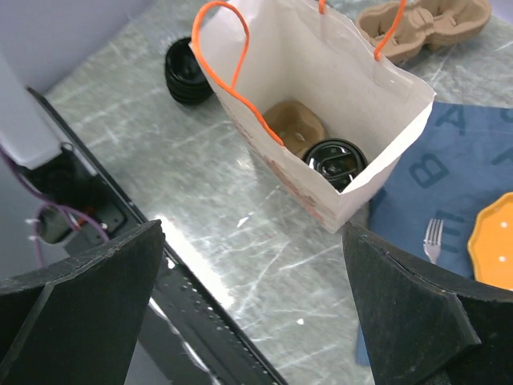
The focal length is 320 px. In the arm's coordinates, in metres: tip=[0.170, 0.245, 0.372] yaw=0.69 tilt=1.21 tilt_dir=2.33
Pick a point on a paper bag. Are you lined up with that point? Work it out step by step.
Paper bag: pixel (289, 50)
Going straight down, the gripper lands at: (298, 276)
Gap right in the picture ≈ 0.007 m (measured in the arm's xy plane; from this camera angle, the point appears left of the landing spot)
Gap up in the picture ≈ 0.272 m
Picture right, in the arm's axes = (cos(yaw), sin(yaw)) = (cos(0.69), sin(0.69)) = (0.771, 0.637)
Picture up, in the arm's axes = (-sin(yaw), cos(yaw)) = (-0.637, 0.771)
Move = gap right * picture right + gap up * picture up = 0.007 * (0.771, 0.637) + 0.272 * (-0.637, 0.771) = (-0.168, 0.214) m
Goal = tip + move = (0.170, 0.245) + (-0.168, 0.214) = (0.002, 0.459) m
Length of the move = sqrt((-0.168)^2 + 0.214^2) = 0.272 m
Lined up (within 0.02 m)? 0.272 >= 0.02, so no
